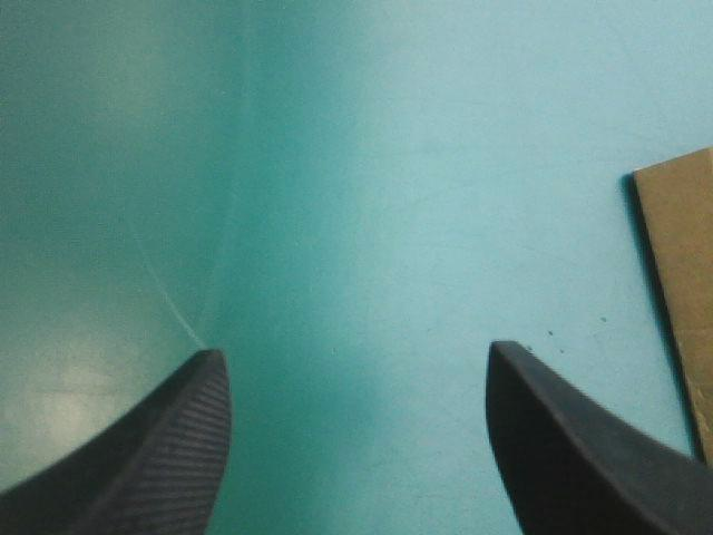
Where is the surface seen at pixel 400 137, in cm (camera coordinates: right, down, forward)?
(2.7, -5.7, 30.4)

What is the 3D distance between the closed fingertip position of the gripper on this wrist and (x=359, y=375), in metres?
0.159

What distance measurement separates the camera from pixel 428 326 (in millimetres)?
283

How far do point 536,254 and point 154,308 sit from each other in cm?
19.9

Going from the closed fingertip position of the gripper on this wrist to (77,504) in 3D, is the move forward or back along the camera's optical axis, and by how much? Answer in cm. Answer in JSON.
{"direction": "back", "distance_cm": 5.4}

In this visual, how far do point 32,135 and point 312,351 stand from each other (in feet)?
0.603

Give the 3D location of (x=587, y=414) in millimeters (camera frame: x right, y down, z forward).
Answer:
(36, 27, 86)

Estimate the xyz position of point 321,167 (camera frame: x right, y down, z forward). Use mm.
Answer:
(-17, -39, 297)

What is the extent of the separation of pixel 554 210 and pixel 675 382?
10.6cm

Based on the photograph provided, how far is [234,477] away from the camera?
261 mm

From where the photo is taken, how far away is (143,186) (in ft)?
0.945

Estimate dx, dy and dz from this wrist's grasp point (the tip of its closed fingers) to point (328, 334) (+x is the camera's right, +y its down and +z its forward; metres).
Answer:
(-0.014, 0.017, 0.158)

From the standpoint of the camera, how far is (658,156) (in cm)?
31.2

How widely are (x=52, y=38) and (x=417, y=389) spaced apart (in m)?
0.269

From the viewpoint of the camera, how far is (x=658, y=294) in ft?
0.966

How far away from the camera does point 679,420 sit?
0.280 metres

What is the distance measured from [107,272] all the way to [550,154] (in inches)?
9.59

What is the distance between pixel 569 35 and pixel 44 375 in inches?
13.20

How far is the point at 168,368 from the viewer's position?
27.0 cm

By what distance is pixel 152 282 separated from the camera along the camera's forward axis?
0.278 meters

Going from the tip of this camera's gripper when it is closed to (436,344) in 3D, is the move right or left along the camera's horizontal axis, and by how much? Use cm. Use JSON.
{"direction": "right", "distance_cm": 4.1}

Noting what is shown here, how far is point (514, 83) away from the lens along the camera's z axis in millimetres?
316
